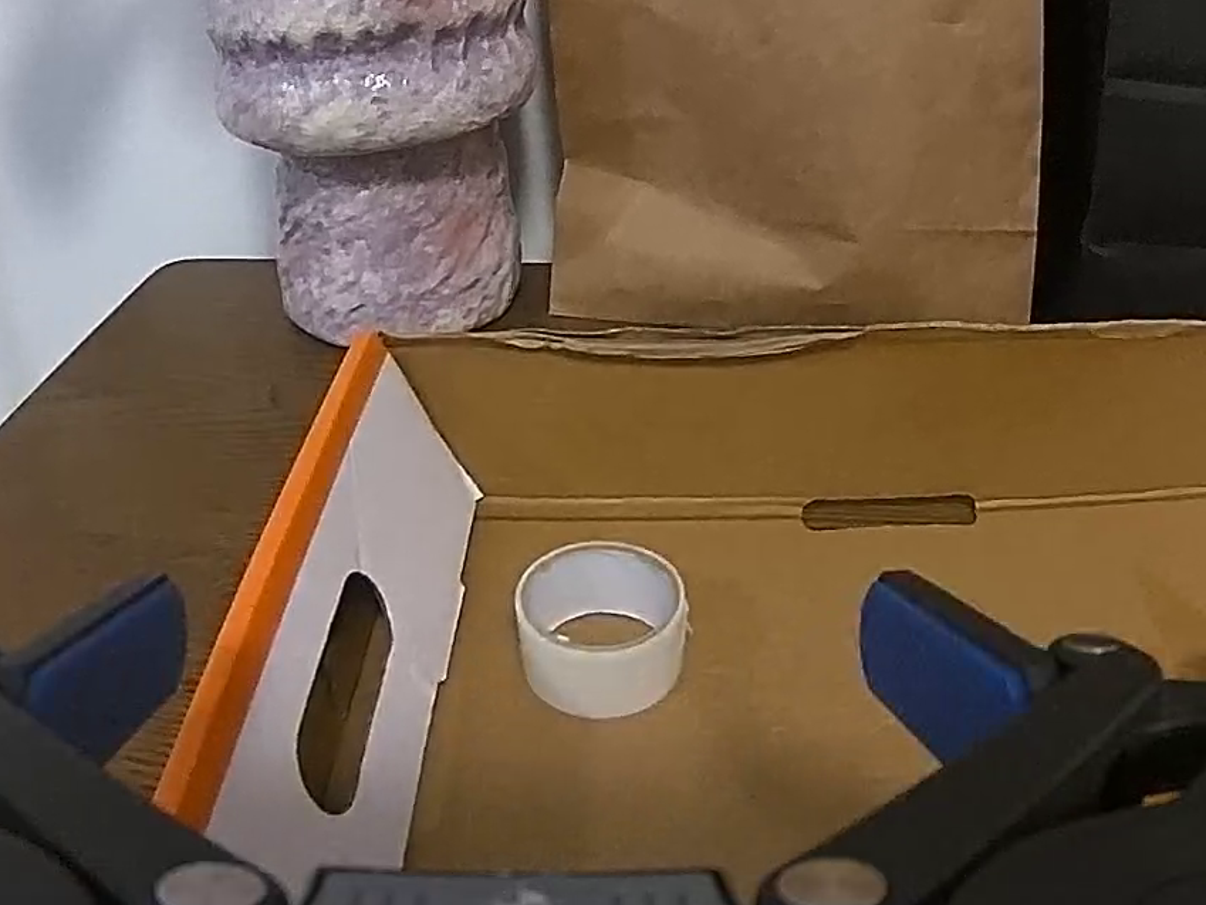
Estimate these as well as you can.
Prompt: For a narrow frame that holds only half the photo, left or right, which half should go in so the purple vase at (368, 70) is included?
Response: left

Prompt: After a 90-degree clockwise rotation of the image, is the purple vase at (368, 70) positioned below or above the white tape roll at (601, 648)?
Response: above

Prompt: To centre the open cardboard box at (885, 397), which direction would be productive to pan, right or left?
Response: right

